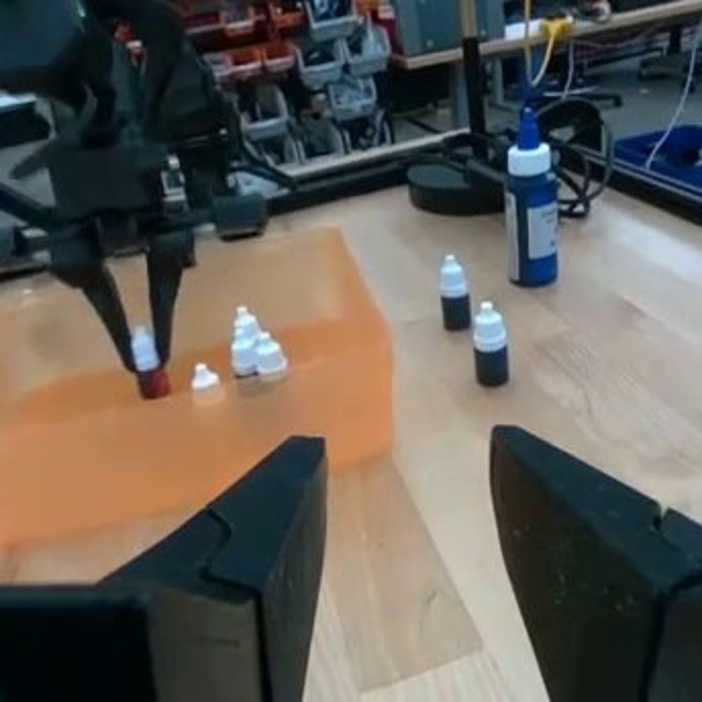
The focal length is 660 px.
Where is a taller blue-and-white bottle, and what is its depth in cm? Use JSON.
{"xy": [531, 182], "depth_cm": 42.8}
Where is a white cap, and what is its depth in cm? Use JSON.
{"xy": [490, 331], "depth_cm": 35.7}
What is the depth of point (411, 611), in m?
0.25
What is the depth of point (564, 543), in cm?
7.8
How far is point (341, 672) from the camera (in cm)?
23.5
